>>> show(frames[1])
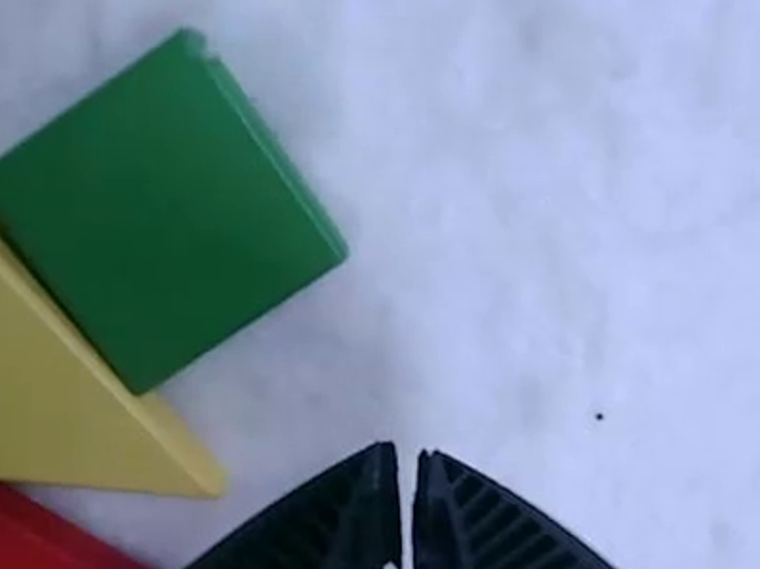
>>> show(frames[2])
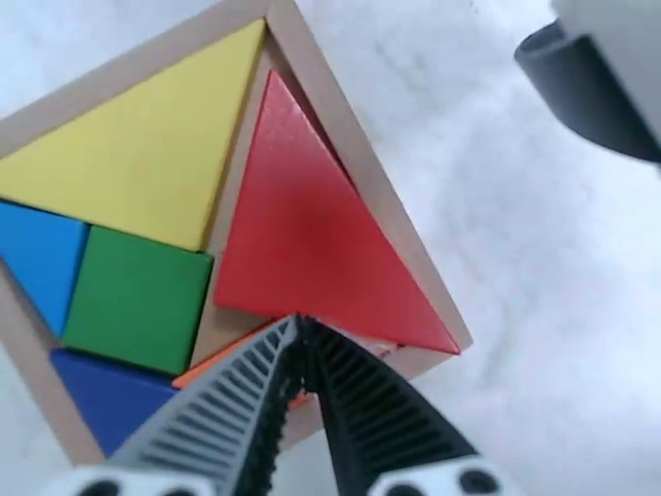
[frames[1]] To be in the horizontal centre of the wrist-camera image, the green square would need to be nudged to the right.
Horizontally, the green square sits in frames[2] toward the left.
